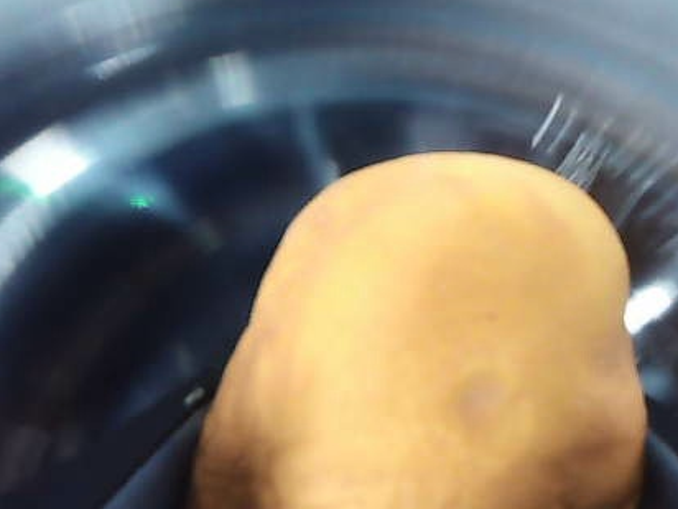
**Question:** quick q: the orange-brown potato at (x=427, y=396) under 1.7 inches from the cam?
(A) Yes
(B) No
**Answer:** (B)

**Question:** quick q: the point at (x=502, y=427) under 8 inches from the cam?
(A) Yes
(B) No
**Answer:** (A)

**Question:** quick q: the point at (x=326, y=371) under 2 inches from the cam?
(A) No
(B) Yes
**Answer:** (A)

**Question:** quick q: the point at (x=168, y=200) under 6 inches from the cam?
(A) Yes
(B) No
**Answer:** (B)

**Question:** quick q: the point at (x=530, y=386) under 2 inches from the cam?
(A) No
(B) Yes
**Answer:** (A)

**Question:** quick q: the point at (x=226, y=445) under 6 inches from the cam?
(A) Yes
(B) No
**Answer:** (A)

